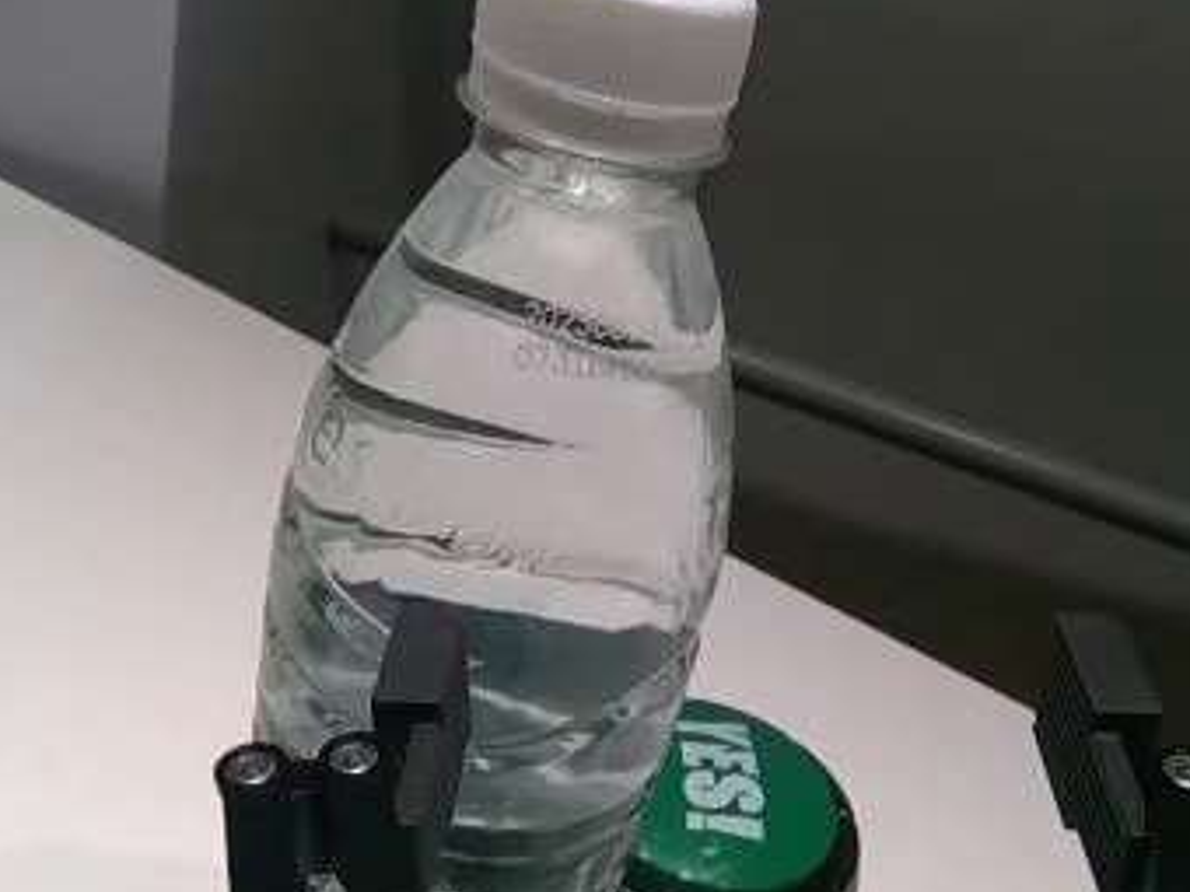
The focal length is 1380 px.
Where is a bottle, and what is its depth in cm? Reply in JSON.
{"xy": [512, 432], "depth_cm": 16.8}
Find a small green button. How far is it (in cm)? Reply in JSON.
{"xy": [740, 823], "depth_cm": 32.1}
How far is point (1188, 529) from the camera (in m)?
0.71
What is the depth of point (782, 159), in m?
0.91
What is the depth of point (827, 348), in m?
0.96
